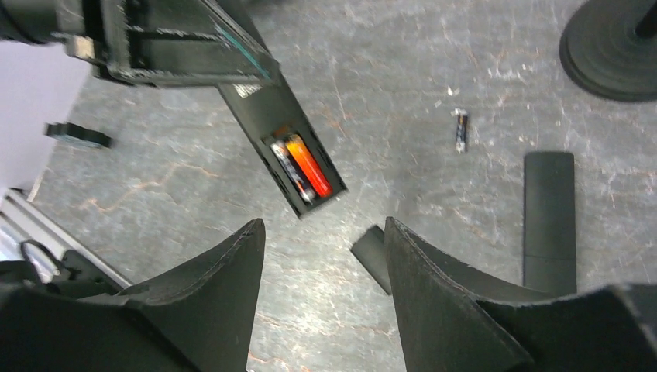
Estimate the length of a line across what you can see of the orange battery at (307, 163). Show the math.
Physical size ≈ 4.8 cm
Edges: (290, 137), (328, 195)
Size in pixels = √((328 - 290)² + (195 - 137)²) = 69 px
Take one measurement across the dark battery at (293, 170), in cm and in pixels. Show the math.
Physical size ≈ 4.7 cm
Edges: (275, 141), (312, 200)
Size in pixels = √((312 - 275)² + (200 - 141)²) = 70 px
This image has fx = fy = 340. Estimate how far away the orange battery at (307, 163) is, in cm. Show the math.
Depth = focal length · physical size / size in pixels = 340 · 4.8 / 69 = 23.7 cm
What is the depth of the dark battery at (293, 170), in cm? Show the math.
Depth = focal length · physical size / size in pixels = 340 · 4.7 / 70 = 22.8 cm
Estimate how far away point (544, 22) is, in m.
0.333
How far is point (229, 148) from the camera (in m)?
0.439
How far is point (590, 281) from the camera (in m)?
0.281
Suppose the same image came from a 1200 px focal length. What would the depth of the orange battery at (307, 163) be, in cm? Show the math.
Depth = focal length · physical size / size in pixels = 1200 · 4.8 / 69 = 83.5 cm
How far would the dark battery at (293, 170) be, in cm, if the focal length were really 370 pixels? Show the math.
Depth = focal length · physical size / size in pixels = 370 · 4.7 / 70 = 24.8 cm
